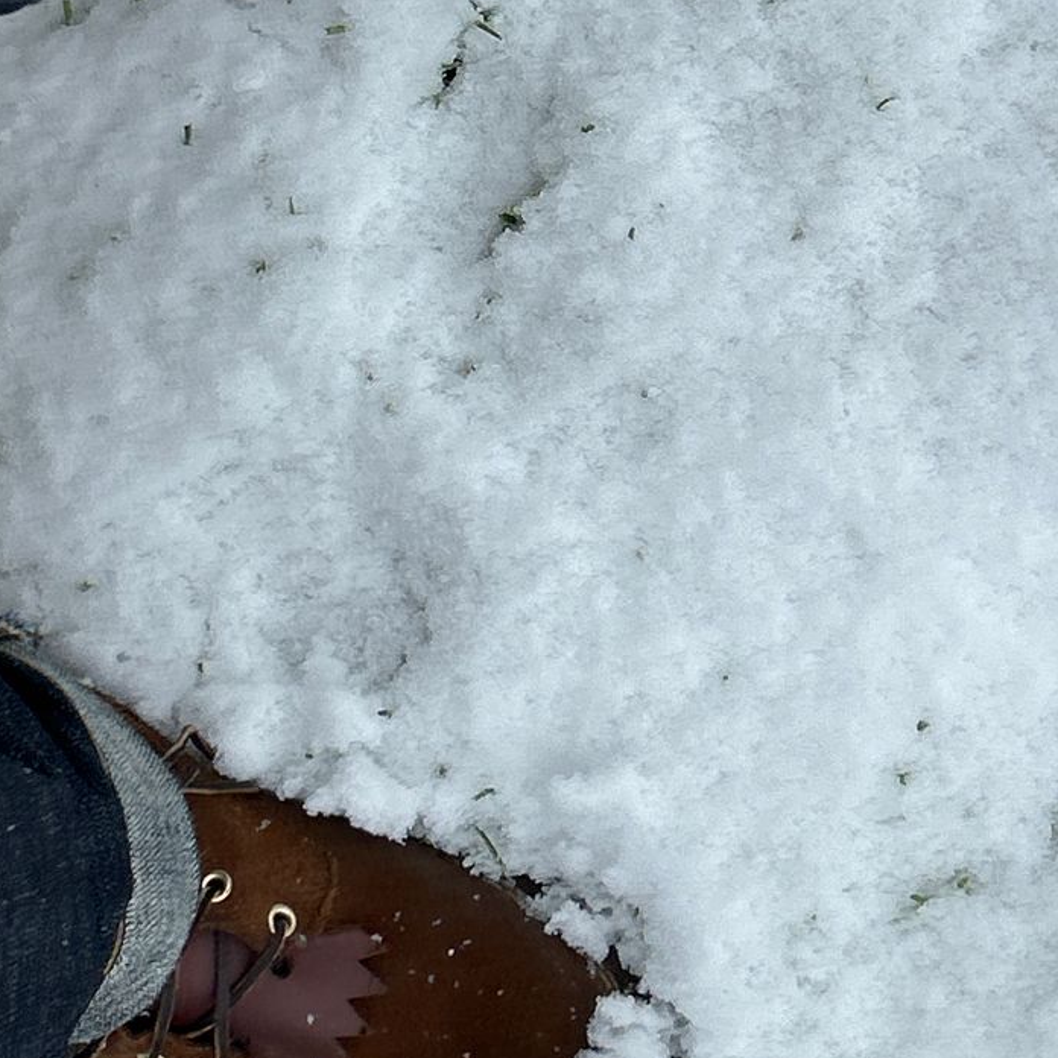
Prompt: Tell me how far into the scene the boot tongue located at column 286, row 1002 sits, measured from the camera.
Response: 81.6 cm.

